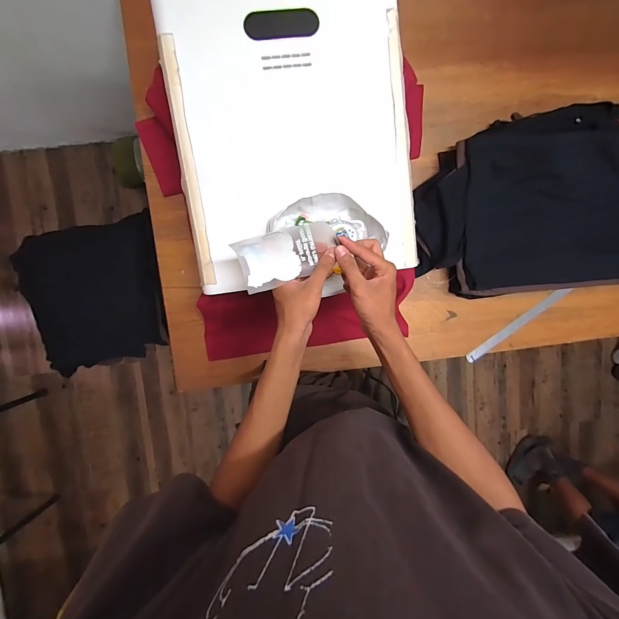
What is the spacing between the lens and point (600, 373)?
1.683m

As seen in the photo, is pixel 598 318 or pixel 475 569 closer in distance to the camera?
pixel 475 569

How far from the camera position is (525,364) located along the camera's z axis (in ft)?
5.320

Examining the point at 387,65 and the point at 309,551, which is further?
the point at 387,65

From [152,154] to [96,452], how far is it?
1519 millimetres

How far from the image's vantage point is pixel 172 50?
0.485 metres

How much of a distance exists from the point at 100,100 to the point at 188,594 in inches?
76.12

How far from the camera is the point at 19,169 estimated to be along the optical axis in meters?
1.382

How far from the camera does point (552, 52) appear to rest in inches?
27.43

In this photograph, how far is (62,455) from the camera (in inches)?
58.50

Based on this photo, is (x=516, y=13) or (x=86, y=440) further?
(x=86, y=440)

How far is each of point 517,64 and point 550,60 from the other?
81mm

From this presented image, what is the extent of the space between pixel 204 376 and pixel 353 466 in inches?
19.62

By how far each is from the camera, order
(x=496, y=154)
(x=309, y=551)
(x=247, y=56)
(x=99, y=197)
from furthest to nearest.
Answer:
(x=99, y=197) → (x=496, y=154) → (x=247, y=56) → (x=309, y=551)

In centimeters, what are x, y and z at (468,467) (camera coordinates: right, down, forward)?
(19.4, 19.3, 36.5)

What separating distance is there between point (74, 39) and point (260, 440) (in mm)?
1881

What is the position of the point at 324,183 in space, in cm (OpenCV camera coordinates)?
(2.8, -23.1, 55.1)

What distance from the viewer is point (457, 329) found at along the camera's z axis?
0.759 meters

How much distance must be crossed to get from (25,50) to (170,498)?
73.86 inches

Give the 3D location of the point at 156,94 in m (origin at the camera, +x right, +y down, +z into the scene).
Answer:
(-0.306, -0.430, 0.600)

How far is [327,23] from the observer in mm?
499

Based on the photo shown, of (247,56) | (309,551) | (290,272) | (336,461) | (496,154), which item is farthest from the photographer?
(496,154)

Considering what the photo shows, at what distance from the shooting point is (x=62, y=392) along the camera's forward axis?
1.428 m
